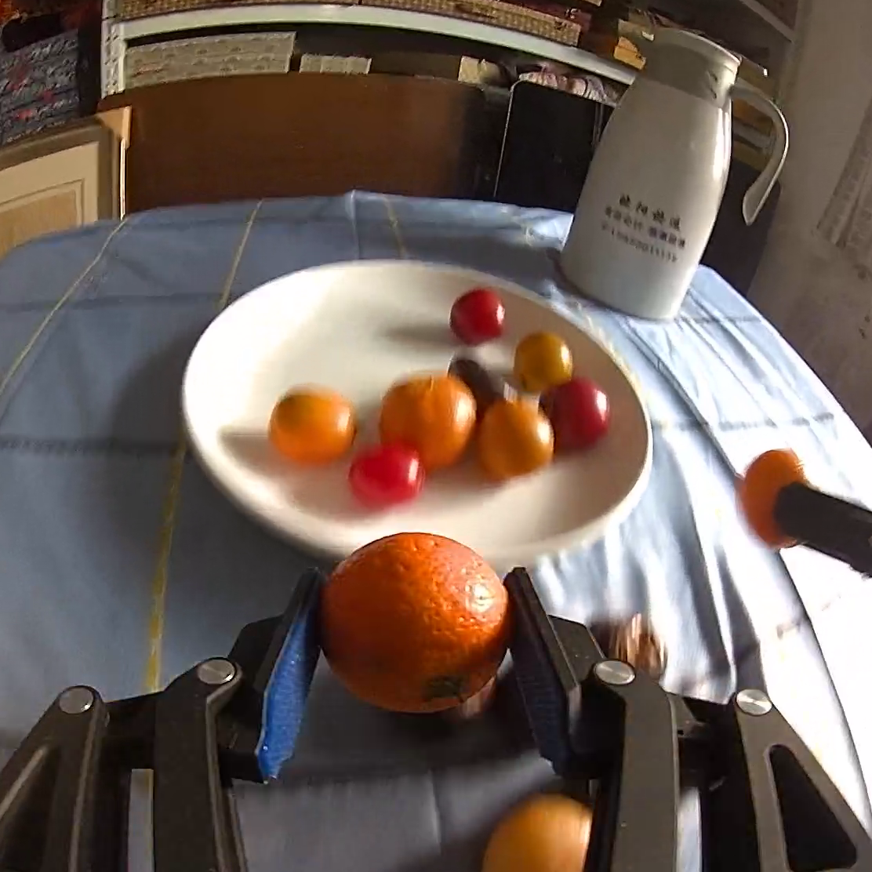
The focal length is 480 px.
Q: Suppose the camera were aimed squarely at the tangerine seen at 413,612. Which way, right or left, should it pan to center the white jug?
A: Right
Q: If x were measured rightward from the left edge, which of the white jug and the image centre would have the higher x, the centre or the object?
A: The object
